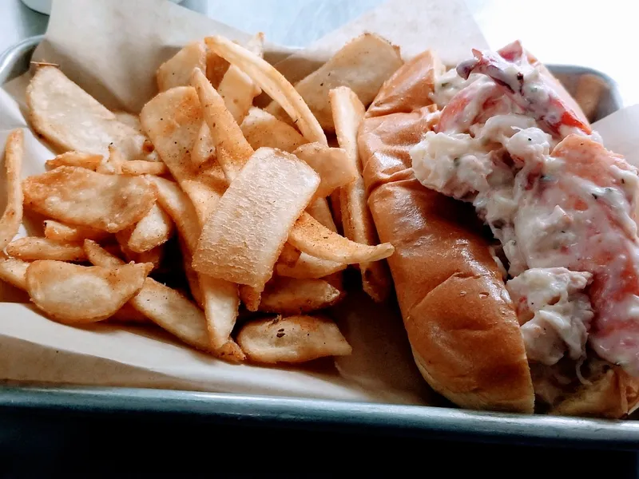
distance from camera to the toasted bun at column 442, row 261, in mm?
Depth: 303 mm.
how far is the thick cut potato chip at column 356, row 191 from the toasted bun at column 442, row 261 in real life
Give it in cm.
Around 5.5 cm, point to point.
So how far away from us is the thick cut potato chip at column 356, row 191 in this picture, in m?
Approximately 0.342 m.
